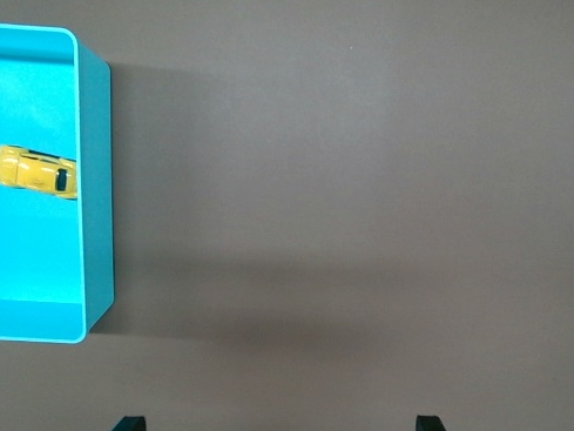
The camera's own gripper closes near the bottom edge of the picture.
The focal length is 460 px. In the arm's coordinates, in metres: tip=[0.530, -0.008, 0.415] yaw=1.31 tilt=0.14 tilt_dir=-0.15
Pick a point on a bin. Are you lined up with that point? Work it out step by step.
Bin: at (96, 199)
Spot straight below the gripper: (297, 228)
Offset right in the image ≈ -0.218 m
Offset up in the image ≈ 0.046 m
Image right, in the arm's axes = (cos(yaw), sin(yaw)) = (cos(1.31), sin(1.31)) = (0.258, 0.966)
Image up, in the arm's axes = (-sin(yaw), cos(yaw)) = (-0.966, 0.258)
Move = offset right × image right + offset up × image up = -0.218 × (0.258, 0.966) + 0.046 × (-0.966, 0.258) = (-0.101, -0.199) m
New position = tip + move = (0.530, -0.008) + (-0.101, -0.199) = (0.429, -0.207) m
Distance to move = √((-0.101)² + (-0.199)²) = 0.223 m
Lined up (within 0.02 m)? 0.223 ≥ 0.02, so no
